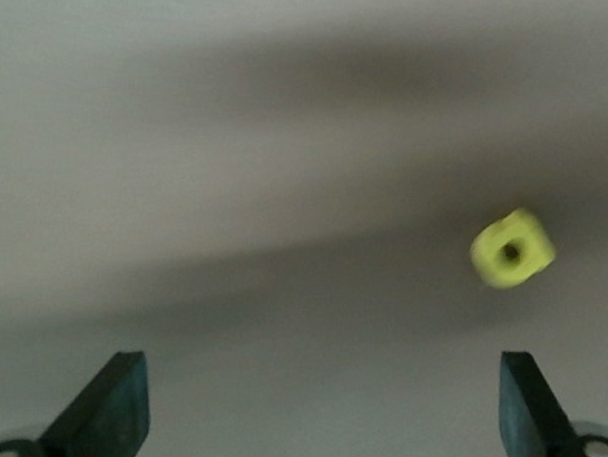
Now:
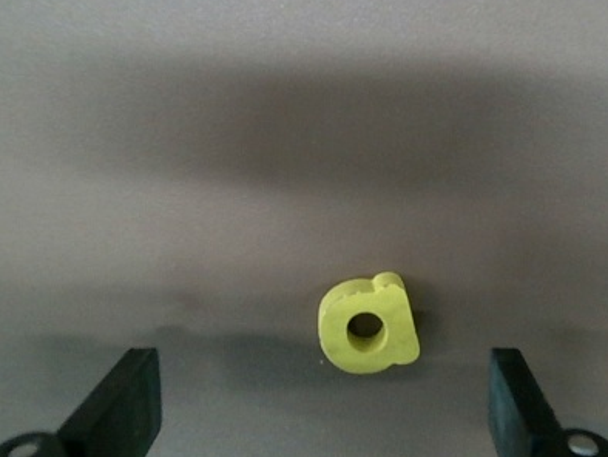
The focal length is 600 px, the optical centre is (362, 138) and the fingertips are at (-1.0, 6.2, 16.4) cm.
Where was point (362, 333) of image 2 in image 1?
[511, 255]
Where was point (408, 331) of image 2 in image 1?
[541, 244]
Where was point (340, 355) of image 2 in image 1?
[498, 276]
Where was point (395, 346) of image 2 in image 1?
[535, 258]
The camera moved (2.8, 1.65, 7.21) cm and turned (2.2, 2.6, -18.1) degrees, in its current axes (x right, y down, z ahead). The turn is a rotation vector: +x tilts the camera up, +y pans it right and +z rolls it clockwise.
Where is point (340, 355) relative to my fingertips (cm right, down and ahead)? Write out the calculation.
In image 1: (498, 276)
Lens distortion: small
Without the rotation = (498, 276) rotated by (-2.2, -2.6, 18.1) degrees = (418, 330)
Shift in x = 418 − 340 = 78 px
Pixels from centre = 418 − 362 = 56 px
Depth = (focal length × move right − pixels from centre × move ahead) ÷ shift = (600 × 2.8 − 56 × 7.21) ÷ 78 = (1680 − 403.76) ÷ 78 = 1276.24 ÷ 78 = 16.4 cm
Right of the camera = (x − centre x) × depth ÷ focal length = (340 − 362) × 16.4 ÷ 600 = -0.6 cm
Down from the camera = (y − centre y) × depth ÷ focal length = (355 − 138) × 16.4 ÷ 600 = 5.9 cm
Offset = (right, down, depth) − fingertips = (-0.6, 5.9, 16.4) − (-1.0, 6.2, 16.4) = (0.4, -0.3, 0.0) cm
Would closing now pinch that exact spot? yes
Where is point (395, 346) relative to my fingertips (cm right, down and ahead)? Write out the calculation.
In image 1: (535, 258)
Lens distortion: small
Without the rotation = (535, 258) rotated by (-2.2, -2.6, 18.1) degrees = (459, 324)
Shift in x = 459 − 395 = 64 px
Pixels from centre = 459 − 362 = 97 px
Depth = (focal length × move right − pixels from centre × move ahead) ÷ shift = (600 × 2.8 − 97 × 7.21) ÷ 64 = (1680 − 699.37) ÷ 64 = 980.63 ÷ 64 = 15.3 cm
Right of the camera = (x − centre x) × depth ÷ focal length = (395 − 362) × 15.3 ÷ 600 = 0.8 cm
Down from the camera = (y − centre y) × depth ÷ focal length = (346 − 138) × 15.3 ÷ 600 = 5.3 cm
Offset = (right, down, depth) − fingertips = (0.8, 5.3, 15.3) − (-1.0, 6.2, 16.4) = (1.8, -0.9, -1.1) cm
Would closing now pinch that exact spot? yes
